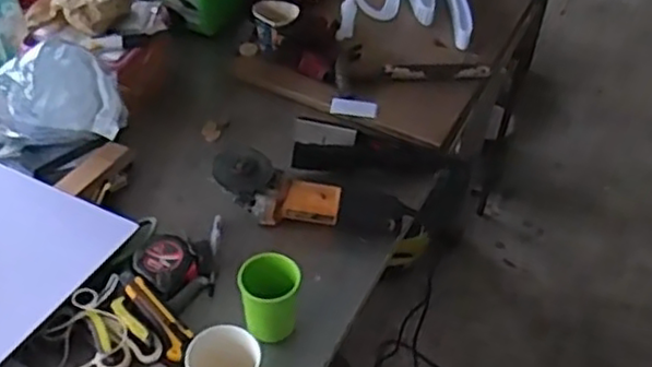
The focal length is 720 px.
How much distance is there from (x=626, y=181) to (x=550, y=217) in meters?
0.28

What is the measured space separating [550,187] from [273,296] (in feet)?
4.83

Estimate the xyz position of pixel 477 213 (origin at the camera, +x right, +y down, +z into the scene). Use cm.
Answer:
(43.6, 8.6, 203.7)

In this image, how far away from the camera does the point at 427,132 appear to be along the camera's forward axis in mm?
1213

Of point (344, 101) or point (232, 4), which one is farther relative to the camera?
point (232, 4)

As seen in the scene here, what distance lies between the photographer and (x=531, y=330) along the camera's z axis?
1.75m

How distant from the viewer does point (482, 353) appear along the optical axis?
1741 millimetres

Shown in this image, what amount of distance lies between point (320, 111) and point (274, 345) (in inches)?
18.61

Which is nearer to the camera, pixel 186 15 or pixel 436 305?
pixel 186 15

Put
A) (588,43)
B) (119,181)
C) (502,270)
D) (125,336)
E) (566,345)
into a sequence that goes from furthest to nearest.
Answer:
(588,43)
(502,270)
(566,345)
(119,181)
(125,336)

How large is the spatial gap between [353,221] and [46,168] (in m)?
0.48

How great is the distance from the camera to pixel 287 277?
2.944 ft

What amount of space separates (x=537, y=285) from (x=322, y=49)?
0.94 m

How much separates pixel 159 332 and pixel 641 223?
1.60m

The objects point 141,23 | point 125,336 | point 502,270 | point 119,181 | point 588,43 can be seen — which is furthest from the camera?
point 588,43

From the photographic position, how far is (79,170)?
1.11 meters

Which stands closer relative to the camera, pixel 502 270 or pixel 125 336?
pixel 125 336

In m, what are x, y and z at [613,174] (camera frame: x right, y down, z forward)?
(0.880, -0.028, 2.165)

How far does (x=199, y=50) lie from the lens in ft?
4.59

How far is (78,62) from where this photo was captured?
3.333ft

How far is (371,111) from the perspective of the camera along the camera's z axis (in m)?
1.23

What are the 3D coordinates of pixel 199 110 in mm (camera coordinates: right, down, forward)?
(-227, -130, 1313)

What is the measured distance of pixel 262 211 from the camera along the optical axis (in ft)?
3.44
